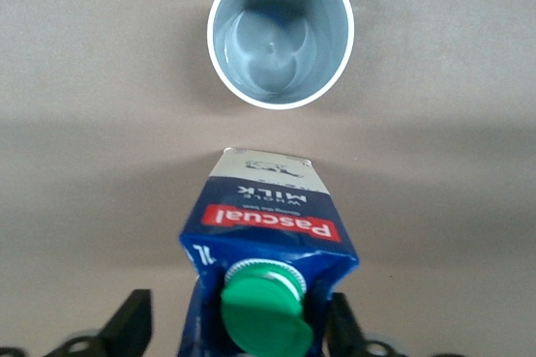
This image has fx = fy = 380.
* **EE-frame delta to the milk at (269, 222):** Right 0.5 inches, up 1.7 inches and forward 0.1 inches.
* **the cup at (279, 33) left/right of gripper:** Right.
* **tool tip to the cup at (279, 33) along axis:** 5.8 inches.
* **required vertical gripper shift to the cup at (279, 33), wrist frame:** Up 6.4 inches.
